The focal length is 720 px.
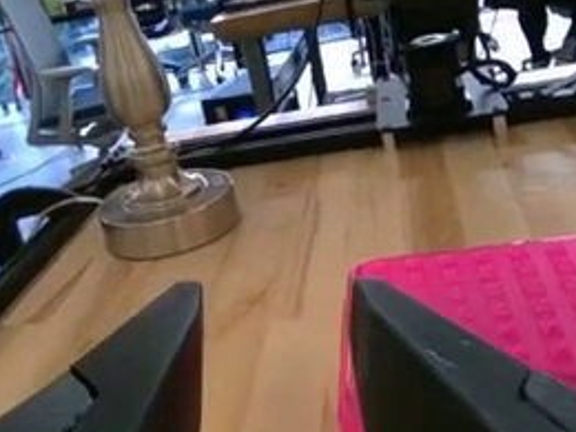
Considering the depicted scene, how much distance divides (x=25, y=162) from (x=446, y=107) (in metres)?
3.511

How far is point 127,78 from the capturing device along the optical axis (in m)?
0.583

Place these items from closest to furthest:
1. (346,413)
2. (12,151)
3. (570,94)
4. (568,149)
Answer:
(346,413)
(568,149)
(570,94)
(12,151)

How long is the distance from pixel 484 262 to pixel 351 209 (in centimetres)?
25.5

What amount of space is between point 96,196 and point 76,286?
18.0 cm

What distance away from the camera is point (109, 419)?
64mm

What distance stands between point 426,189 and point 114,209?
0.274 m

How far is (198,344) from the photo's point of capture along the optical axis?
95 mm

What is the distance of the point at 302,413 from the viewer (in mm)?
386

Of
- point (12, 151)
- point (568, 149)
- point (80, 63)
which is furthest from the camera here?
point (12, 151)

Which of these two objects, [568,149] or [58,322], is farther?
[568,149]

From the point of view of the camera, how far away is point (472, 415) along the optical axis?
2.71 inches

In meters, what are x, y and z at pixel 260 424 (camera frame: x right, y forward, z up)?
(-0.016, 0.382, -0.109)

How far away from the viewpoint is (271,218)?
2.072 ft

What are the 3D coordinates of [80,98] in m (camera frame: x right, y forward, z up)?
(-0.908, 3.051, 0.513)

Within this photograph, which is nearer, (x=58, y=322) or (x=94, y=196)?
(x=58, y=322)

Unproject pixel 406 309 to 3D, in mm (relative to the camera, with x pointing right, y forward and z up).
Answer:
(15, 96, -12)

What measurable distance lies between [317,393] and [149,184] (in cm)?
29.6

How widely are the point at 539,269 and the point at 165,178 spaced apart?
14.22 inches

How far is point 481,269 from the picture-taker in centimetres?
36.2

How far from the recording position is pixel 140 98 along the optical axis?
0.590 metres

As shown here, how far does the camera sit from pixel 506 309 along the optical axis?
0.327m

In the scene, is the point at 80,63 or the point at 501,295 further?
the point at 80,63
